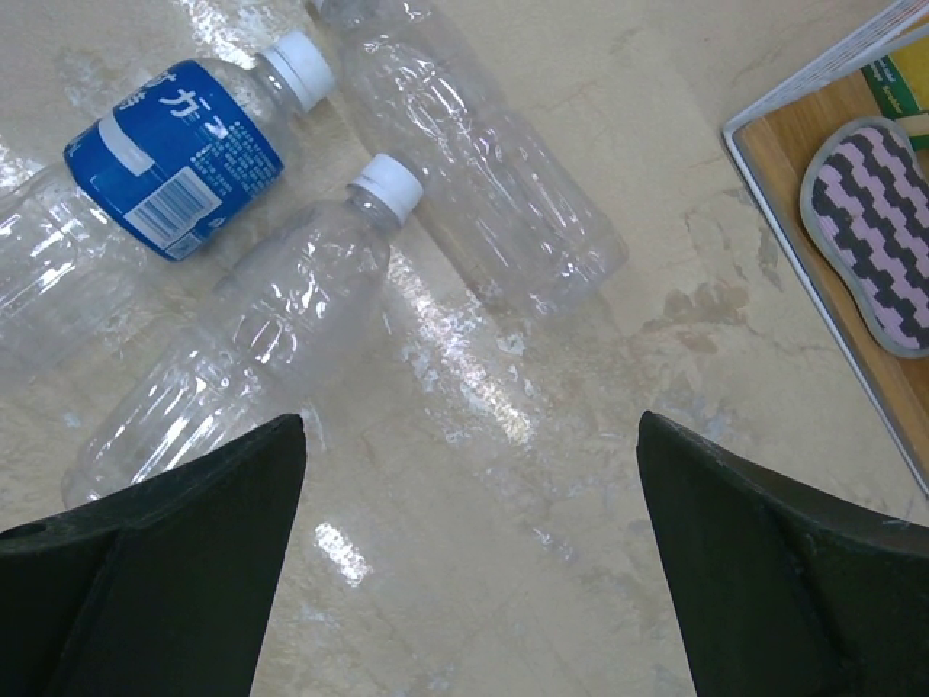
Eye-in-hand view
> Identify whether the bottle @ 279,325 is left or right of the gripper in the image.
left
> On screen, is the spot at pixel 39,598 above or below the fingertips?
below
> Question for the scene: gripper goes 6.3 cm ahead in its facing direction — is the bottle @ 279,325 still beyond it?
yes
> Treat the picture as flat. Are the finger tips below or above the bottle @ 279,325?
below
